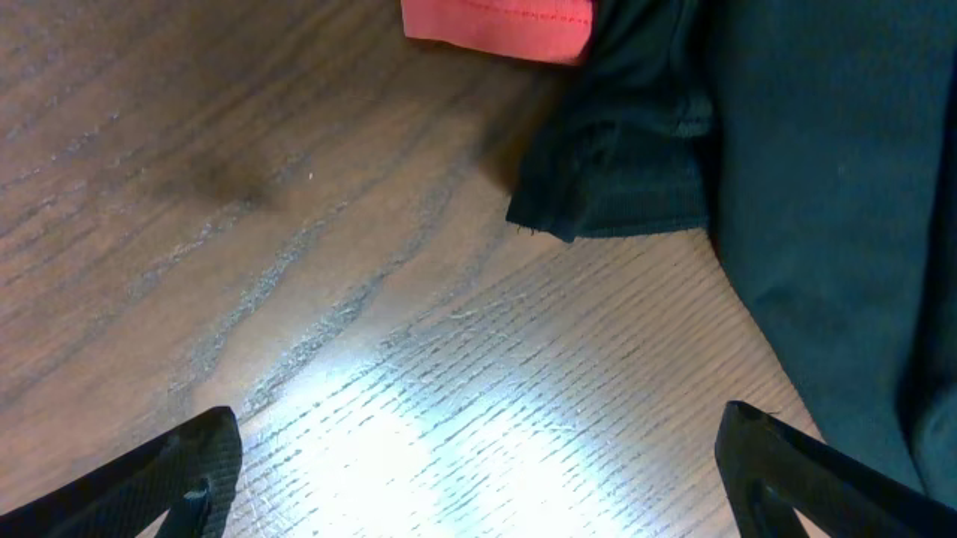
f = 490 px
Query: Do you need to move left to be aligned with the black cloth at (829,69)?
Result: Nope
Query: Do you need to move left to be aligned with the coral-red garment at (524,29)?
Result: Nope
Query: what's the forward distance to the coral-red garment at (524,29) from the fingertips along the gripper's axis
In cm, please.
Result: I'd say 8.5 centimeters.
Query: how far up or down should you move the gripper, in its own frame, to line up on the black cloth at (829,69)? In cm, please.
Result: The gripper should go 6.5 centimeters up.
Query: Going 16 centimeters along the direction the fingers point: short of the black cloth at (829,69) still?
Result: Nope
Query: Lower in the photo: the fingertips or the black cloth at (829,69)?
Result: The fingertips are lower in the photo.
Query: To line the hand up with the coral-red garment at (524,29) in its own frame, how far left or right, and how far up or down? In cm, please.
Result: You'd move 1.4 centimeters right and 7.6 centimeters up.
